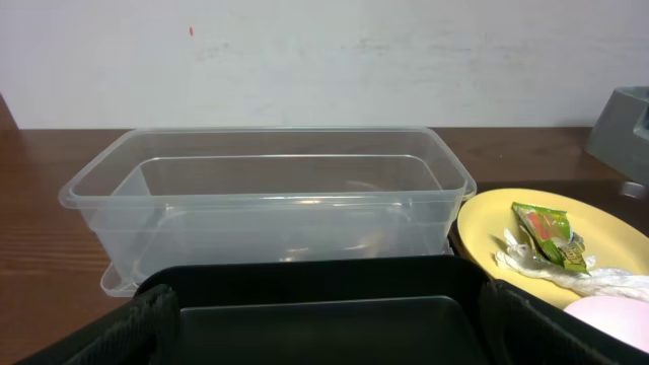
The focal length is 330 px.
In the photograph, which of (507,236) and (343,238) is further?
(507,236)

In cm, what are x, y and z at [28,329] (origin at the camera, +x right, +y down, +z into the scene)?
(-24.2, 11.8, 26.5)

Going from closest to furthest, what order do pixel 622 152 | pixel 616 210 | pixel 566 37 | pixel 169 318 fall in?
pixel 169 318 → pixel 616 210 → pixel 622 152 → pixel 566 37

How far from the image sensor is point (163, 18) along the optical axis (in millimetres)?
501

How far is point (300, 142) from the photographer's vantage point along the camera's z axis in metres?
0.354

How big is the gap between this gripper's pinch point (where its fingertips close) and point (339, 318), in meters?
0.191

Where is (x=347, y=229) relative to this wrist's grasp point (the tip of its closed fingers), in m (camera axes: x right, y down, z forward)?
(0.017, 0.004, 0.171)

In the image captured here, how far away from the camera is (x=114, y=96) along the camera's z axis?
1.839ft

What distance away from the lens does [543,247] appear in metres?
0.300

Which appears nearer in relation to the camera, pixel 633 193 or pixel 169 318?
pixel 169 318

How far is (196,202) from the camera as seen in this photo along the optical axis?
0.787 feet

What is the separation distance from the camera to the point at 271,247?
0.278m

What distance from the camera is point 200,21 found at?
0.505 meters

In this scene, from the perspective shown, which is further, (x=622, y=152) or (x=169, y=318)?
(x=622, y=152)

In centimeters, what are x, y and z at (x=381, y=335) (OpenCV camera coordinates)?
(4.3, 11.9, 25.7)

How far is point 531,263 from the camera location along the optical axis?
30.9 centimetres

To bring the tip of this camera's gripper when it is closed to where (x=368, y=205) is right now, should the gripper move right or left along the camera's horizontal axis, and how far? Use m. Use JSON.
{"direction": "right", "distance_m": 0.033}

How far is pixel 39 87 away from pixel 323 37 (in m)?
0.487

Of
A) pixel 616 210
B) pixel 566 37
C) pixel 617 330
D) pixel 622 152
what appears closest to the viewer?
pixel 617 330

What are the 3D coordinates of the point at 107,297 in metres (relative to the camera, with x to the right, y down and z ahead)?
(-0.196, 0.102, 0.291)

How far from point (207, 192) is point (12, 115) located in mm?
474

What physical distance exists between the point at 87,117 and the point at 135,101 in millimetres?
96

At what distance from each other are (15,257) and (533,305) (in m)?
0.451

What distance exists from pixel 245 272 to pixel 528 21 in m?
0.569

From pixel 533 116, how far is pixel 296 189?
1.595 feet

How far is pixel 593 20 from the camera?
524 millimetres

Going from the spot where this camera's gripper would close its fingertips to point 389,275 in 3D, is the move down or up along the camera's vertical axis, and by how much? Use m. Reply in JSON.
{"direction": "down", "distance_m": 0.044}
